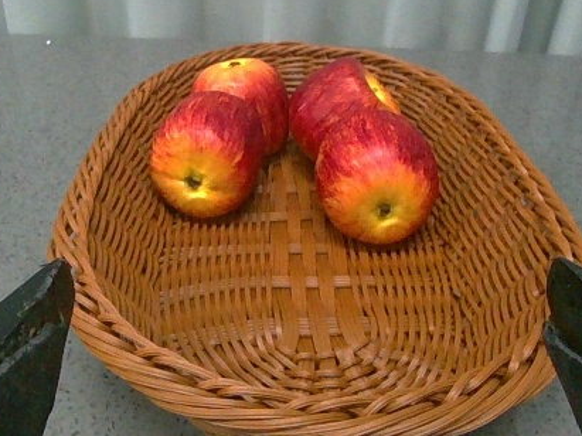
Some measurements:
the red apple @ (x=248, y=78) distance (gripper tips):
10.6 inches.
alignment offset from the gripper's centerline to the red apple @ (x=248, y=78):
Left by 0.4 inches; down by 2.8 inches.
